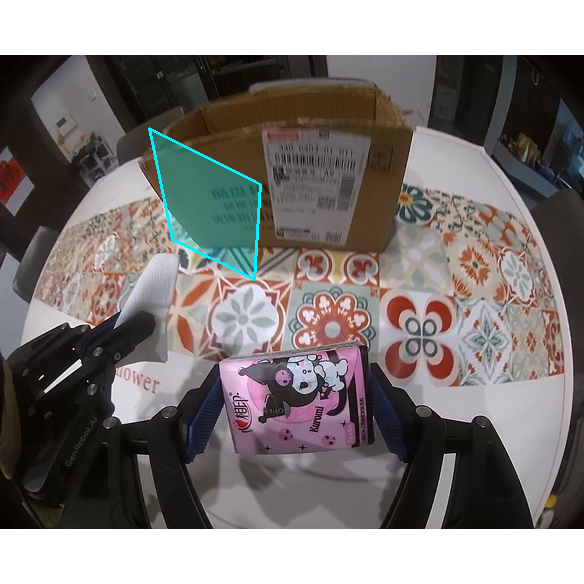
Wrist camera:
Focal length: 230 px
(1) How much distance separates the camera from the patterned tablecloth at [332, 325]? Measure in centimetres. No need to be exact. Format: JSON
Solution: {"answer_cm": 21}
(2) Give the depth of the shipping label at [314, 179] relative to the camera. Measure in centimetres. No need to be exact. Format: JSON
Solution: {"answer_cm": 15}
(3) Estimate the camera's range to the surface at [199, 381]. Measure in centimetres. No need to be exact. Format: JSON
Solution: {"answer_cm": 21}
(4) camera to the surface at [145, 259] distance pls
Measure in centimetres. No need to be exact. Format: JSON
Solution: {"answer_cm": 29}
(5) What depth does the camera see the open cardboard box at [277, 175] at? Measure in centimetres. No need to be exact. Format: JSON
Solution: {"answer_cm": 15}
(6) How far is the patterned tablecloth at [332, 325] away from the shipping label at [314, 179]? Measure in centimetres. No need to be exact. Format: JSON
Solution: {"answer_cm": 13}
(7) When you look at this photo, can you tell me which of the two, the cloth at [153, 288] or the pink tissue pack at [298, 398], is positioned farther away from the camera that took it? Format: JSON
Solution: {"answer": "cloth"}
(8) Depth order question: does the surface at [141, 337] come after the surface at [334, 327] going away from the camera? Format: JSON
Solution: {"answer": false}
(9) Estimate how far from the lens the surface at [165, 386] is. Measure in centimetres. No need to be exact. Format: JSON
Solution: {"answer_cm": 21}
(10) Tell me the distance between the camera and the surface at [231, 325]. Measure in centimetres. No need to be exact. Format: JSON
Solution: {"answer_cm": 23}
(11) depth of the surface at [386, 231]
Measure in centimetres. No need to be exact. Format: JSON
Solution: {"answer_cm": 20}
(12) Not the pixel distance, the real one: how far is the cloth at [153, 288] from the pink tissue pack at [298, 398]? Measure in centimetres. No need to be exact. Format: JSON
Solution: {"answer_cm": 11}
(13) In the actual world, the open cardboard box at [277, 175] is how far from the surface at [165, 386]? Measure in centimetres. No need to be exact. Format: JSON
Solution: {"answer_cm": 24}
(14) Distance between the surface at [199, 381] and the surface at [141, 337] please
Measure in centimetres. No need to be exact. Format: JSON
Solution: {"answer_cm": 10}
